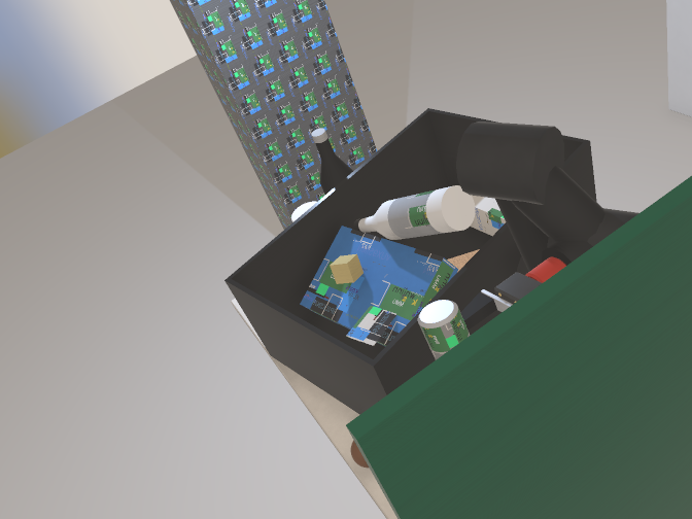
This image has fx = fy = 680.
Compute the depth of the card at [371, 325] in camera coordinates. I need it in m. Close to 1.17 m.
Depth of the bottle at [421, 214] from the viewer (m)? The camera is 1.15 m from the bottle at [421, 214].
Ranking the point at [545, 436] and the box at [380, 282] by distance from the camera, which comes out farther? The box at [380, 282] is further.
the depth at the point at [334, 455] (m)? It's about 2.19 m away.
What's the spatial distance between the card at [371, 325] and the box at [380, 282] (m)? Somewhere around 0.11 m.
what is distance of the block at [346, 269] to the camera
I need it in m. Approximately 1.25 m.
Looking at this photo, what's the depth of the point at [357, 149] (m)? Estimated at 2.74 m.
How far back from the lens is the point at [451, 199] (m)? Roughly 1.12 m from the viewpoint.
